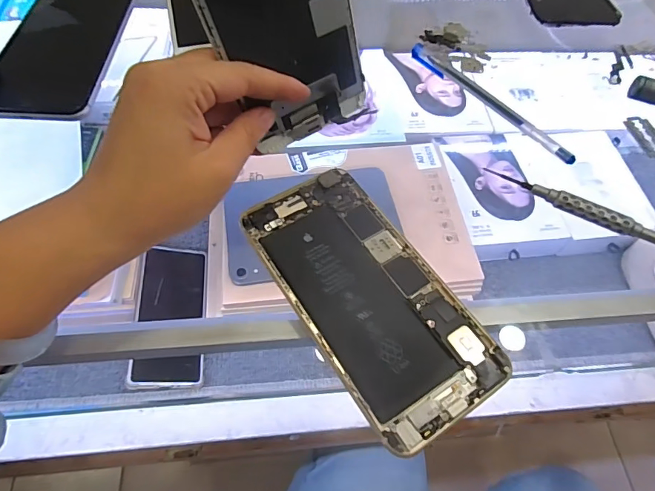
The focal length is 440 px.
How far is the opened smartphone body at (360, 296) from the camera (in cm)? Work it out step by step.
Edge pixels: (294, 187), (458, 421)
Physical size parallel to the image plane ≈ 15.7 cm
Size in pixels = √((458 − 294)² + (421 − 187)²) = 286 px
Depth = focal length × physical size / size in pixels = 440 × 15.7 / 286 = 24.2 cm
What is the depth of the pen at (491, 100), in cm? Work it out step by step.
Edge pixels: (413, 47), (573, 163)
Physical size parallel to the image plane ≈ 14.7 cm
Size in pixels = √((573 − 413)² + (163 − 47)²) = 198 px
Depth = focal length × physical size / size in pixels = 440 × 14.7 / 198 = 32.7 cm
